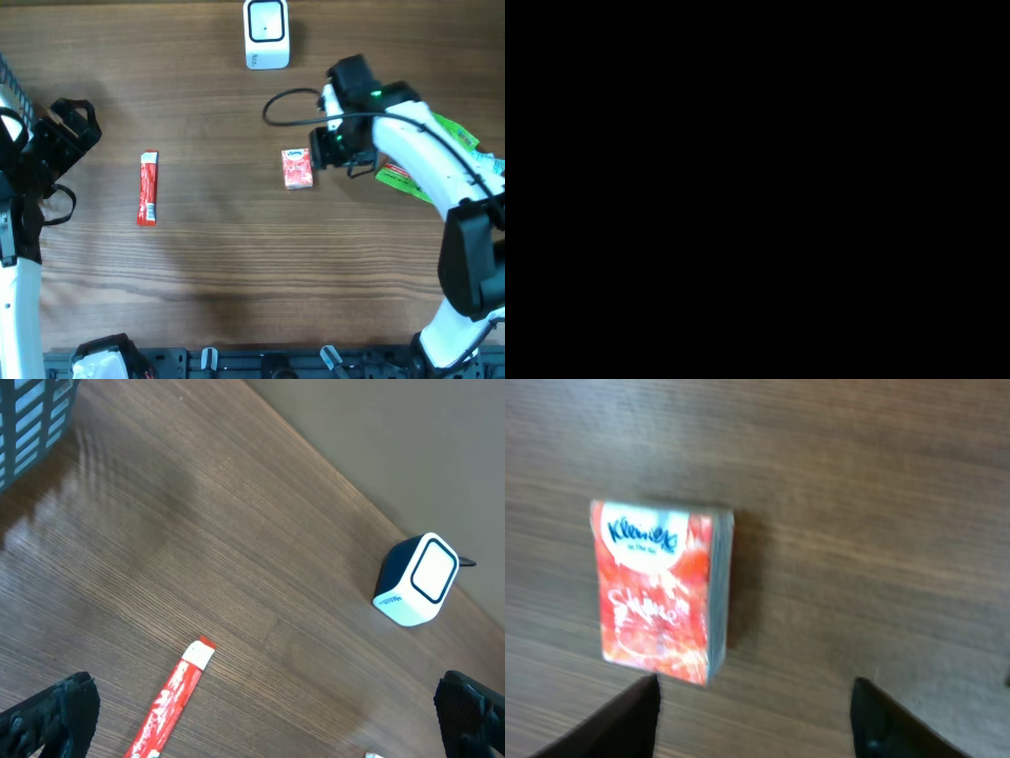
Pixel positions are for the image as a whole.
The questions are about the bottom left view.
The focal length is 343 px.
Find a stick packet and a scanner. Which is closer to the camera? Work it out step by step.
Stick packet: pixel (174, 701), depth: about 33.5 cm
Scanner: pixel (418, 579), depth: about 48.9 cm
Comparison: 33.5 < 48.9
Closer to the camera: stick packet
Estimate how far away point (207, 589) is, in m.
0.39
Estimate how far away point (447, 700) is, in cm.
9.0
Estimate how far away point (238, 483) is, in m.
0.45
